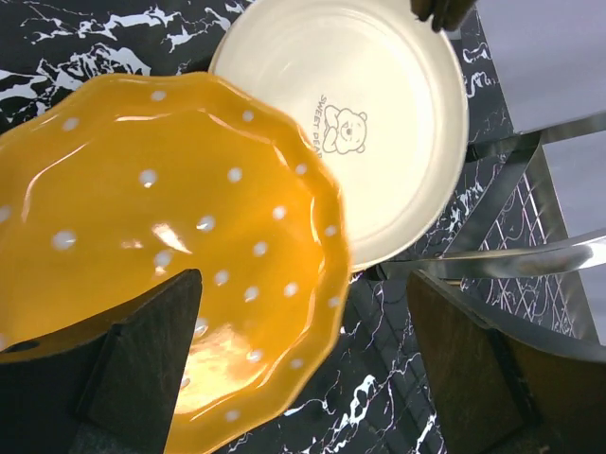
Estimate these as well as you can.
Operator: Which of point (591, 383) and point (318, 200) is the camera farther from?
Robot: I'd go with point (318, 200).
Operator: Which of point (322, 101) and point (382, 334) is the camera farther from?
Robot: I'd go with point (382, 334).
Operator: Which of point (165, 147) and point (294, 205) is the camera farther from?
Robot: I'd go with point (294, 205).
Operator: Compute the depth of point (218, 144) in camera coordinates.
Robot: It's roughly 0.21m from the lens.
Operator: How far apart, point to point, are point (382, 334) and point (165, 147)?
Robot: Around 0.24m, point to point.
Operator: How far does point (591, 383) sit from point (322, 101)?
Robot: Somewhere around 0.26m.
